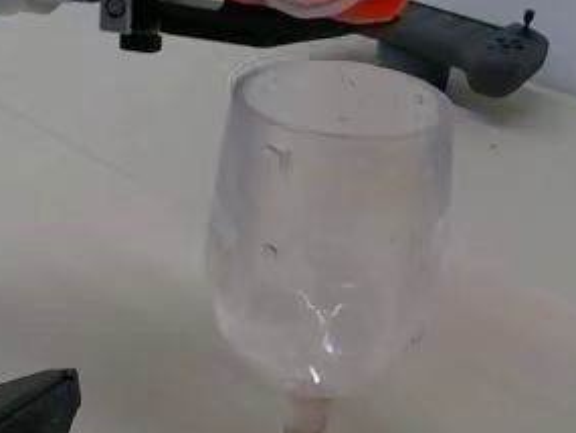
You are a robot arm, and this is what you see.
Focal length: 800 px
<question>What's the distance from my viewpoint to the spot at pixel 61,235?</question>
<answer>Somewhere near 46.3 centimetres.</answer>
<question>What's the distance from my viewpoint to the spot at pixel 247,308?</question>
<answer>Somewhere near 22.3 centimetres.</answer>
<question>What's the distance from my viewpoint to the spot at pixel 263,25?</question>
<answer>Somewhere near 25.7 centimetres.</answer>
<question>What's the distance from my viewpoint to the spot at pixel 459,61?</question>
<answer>Somewhere near 64.5 centimetres.</answer>
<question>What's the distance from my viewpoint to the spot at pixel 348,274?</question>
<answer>Somewhere near 21.6 centimetres.</answer>
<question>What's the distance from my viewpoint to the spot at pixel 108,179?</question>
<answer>Somewhere near 53.0 centimetres.</answer>
